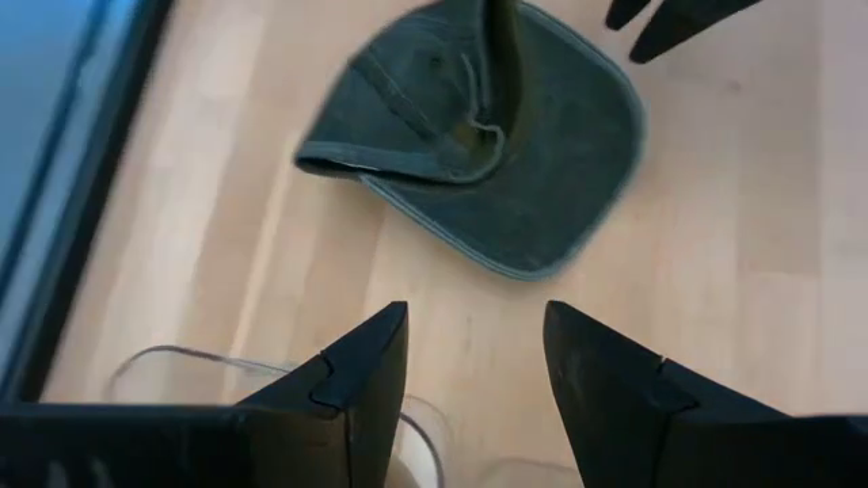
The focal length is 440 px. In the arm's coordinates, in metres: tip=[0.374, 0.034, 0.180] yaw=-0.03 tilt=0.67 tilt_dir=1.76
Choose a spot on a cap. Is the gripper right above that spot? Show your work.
Cap: at (474, 136)
Where the gripper would land: (504, 364)
Gap right in the image ~ -0.013 m
Gap up in the image ~ 0.156 m
Image right, in the arm's axes = (cos(yaw), sin(yaw)) = (cos(-0.03), sin(-0.03)) = (1.000, -0.030)
Image up, in the arm's axes = (-sin(yaw), cos(yaw)) = (0.030, 1.000)
Move = gap right * image right + gap up * image up = -0.013 * (1.000, -0.030) + 0.156 * (0.030, 1.000) = (-0.008, 0.156) m
Target = tip + move = (0.374, 0.034) + (-0.008, 0.156) = (0.366, 0.190) m
Length of the move = sqrt((-0.008)**2 + 0.156**2) = 0.156 m
Lined up (within 0.02 m)? 0.156 >= 0.02, so no
